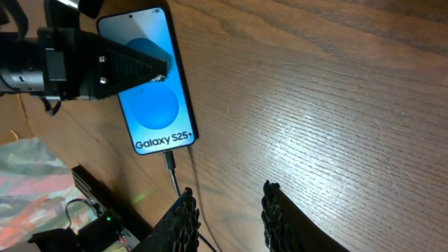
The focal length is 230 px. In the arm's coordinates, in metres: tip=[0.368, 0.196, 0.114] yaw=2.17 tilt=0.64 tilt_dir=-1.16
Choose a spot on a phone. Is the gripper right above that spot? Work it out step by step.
Phone: at (156, 102)
Going straight down, the gripper lands at: (310, 129)
Error right in the picture: about -0.169 m
Error up in the picture: about 0.005 m
Picture right, in the arm's axes = (cos(yaw), sin(yaw)) = (cos(2.17), sin(2.17)) = (-0.564, 0.826)
Picture up, in the arm's axes = (-sin(yaw), cos(yaw)) = (-0.826, -0.564)
Move = error right * picture right + error up * picture up = -0.169 * (-0.564, 0.826) + 0.005 * (-0.826, -0.564) = (0.091, -0.142) m
Goal = tip + move = (0.368, 0.196) + (0.091, -0.142) = (0.459, 0.054) m
Distance to move = sqrt(0.091^2 + (-0.142)^2) = 0.169 m
Lined up (within 0.02 m)? 0.169 >= 0.02, so no
